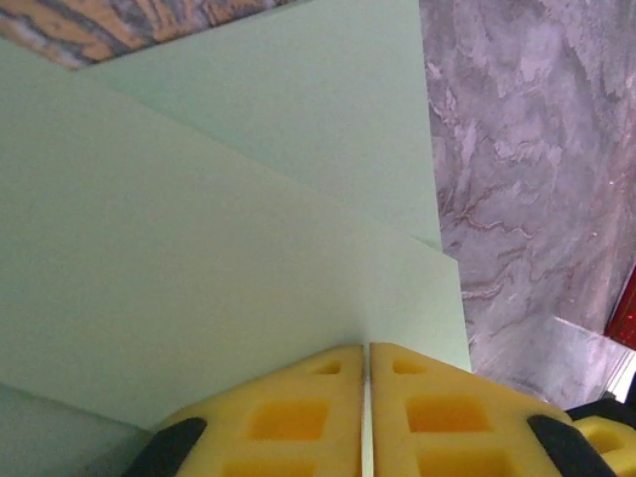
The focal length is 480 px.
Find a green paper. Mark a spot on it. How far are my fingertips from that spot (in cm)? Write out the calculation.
Where the fingertips would meet: pixel (364, 369), depth ≈ 9.3 cm
Green paper: pixel (148, 269), depth ≈ 5.5 cm
Ahead = object depth - fingertip depth = 5.5 - 9.3 = -3.8 cm
Right of the fingertips ≈ -2.6 cm
Down from the fingertips ≈ -2.6 cm
Straight-line distance = √(ahead² + right² + down²) = √((-3.8)² + (-2.6)² + (-2.6)²) = 5.3 cm
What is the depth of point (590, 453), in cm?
5.5
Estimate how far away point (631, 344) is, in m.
0.32
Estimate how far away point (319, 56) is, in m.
0.07
